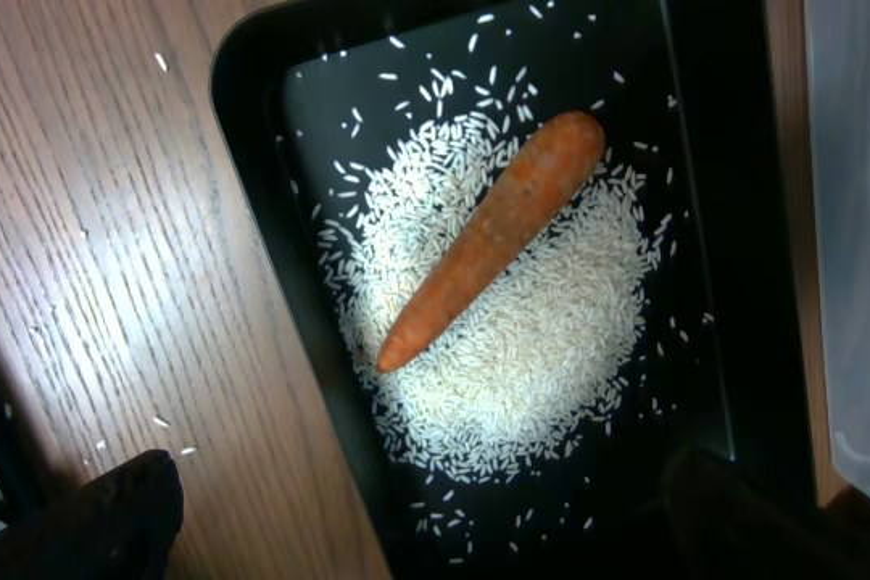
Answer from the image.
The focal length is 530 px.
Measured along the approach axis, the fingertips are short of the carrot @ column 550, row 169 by 12 cm.
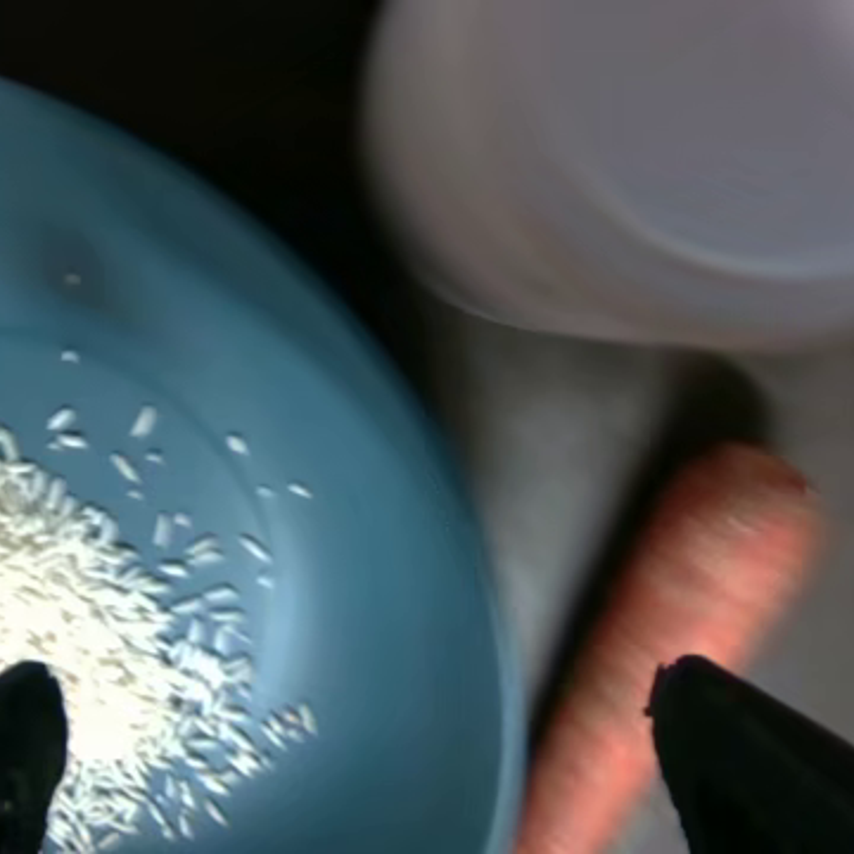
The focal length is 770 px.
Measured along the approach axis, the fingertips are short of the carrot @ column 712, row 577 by 4 cm.
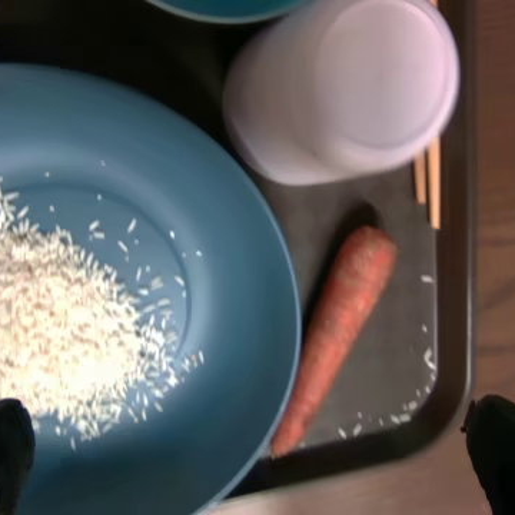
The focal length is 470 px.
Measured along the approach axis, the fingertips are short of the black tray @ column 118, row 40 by 15 cm.
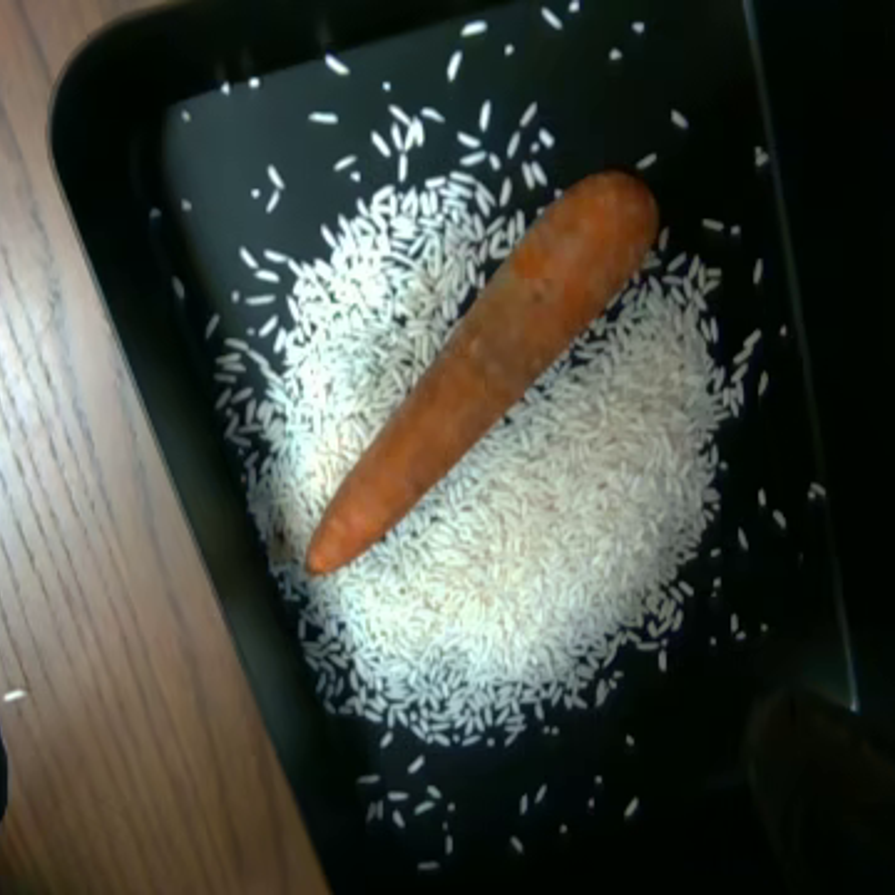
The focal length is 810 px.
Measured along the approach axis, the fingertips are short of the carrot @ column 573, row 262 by 12 cm.
